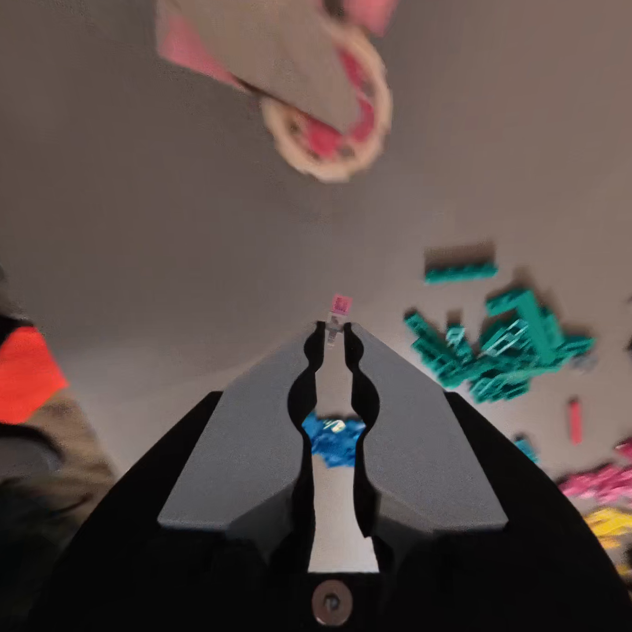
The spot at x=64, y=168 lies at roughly 0.169 m from the camera.
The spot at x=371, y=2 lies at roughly 0.075 m from the camera.
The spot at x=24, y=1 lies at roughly 0.134 m from the camera.
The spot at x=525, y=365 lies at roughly 0.191 m from the camera.
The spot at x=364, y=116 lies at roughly 0.085 m from the camera.
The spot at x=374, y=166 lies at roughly 0.147 m from the camera.
